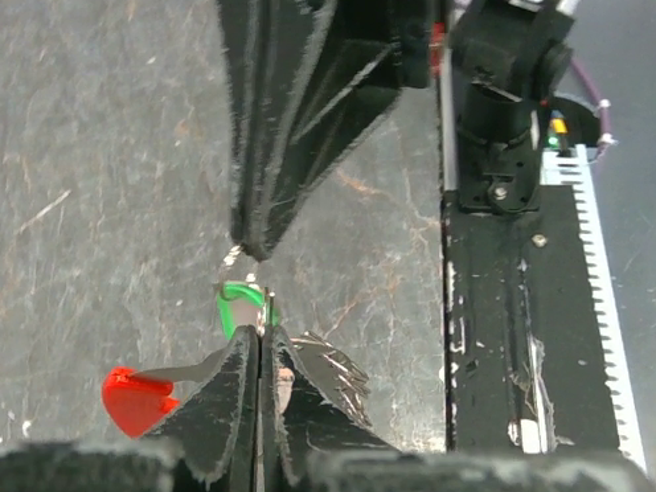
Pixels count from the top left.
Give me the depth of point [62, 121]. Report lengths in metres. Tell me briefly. Depth: 0.620 m.
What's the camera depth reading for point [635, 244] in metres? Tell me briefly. Maybe 0.503 m.
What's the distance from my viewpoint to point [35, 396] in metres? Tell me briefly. Around 0.448 m.
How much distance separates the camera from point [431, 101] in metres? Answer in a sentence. It's 0.608 m away.
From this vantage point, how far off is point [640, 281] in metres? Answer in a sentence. It's roughly 0.484 m from the lens.
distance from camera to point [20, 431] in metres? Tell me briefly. Maybe 0.432 m.
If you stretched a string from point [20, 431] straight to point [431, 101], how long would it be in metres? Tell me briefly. About 0.495 m, straight-line.
